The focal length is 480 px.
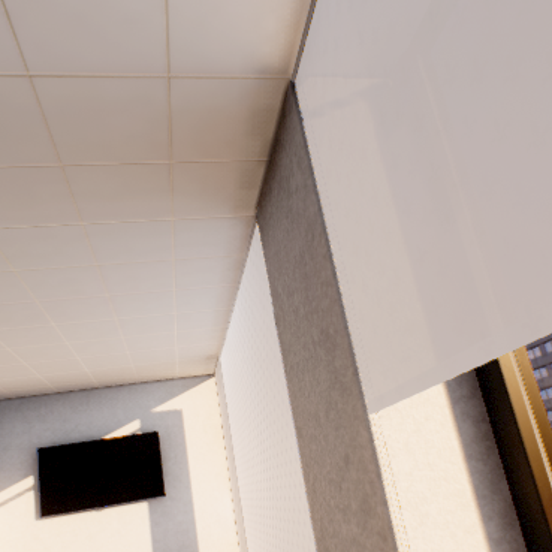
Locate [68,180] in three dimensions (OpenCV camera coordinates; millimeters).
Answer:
(-1010, -446, 2414)

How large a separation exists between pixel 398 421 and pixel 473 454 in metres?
0.28

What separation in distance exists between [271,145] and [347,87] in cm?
47

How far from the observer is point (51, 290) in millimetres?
3411

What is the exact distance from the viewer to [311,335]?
2060 millimetres

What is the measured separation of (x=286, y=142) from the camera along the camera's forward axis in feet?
7.37

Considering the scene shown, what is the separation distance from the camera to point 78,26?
69.0 inches

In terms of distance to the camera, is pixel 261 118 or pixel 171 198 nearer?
pixel 261 118

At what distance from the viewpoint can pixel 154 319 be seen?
424 cm

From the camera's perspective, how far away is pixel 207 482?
5773 mm

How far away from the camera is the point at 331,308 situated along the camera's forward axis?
181cm

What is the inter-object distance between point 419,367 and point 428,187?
72cm

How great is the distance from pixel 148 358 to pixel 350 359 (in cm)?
403

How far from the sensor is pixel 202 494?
18.7 ft

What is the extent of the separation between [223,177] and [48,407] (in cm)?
468

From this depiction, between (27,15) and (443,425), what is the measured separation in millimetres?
1916

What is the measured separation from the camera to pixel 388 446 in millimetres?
1505

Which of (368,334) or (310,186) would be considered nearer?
(368,334)

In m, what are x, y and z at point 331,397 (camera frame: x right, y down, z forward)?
(0.22, 0.49, 1.86)

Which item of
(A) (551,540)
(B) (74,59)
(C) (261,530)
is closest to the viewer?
(A) (551,540)

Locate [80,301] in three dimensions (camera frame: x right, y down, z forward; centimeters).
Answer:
(-149, 21, 364)

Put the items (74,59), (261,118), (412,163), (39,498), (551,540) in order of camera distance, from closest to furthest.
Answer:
(551,540), (74,59), (412,163), (261,118), (39,498)

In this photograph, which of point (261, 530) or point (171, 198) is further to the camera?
point (261, 530)
